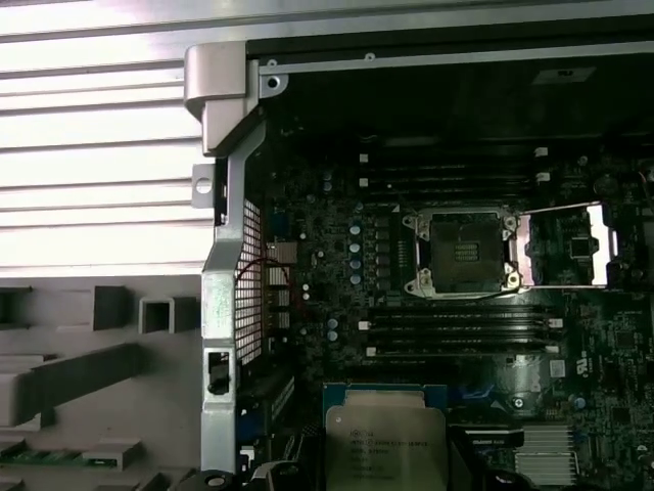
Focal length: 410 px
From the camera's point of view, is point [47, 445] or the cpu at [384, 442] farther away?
Point [47, 445] is deeper.
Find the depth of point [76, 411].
About 36.3 cm.
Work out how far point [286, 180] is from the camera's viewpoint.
Roughly 34.8 cm.
